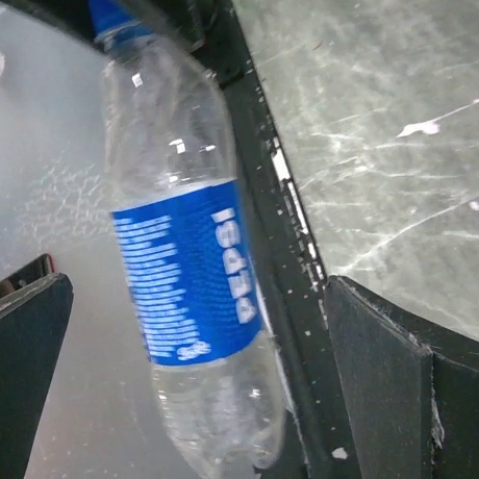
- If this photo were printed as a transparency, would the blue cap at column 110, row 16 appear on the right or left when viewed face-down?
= right
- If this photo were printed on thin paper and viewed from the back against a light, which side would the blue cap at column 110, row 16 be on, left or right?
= right
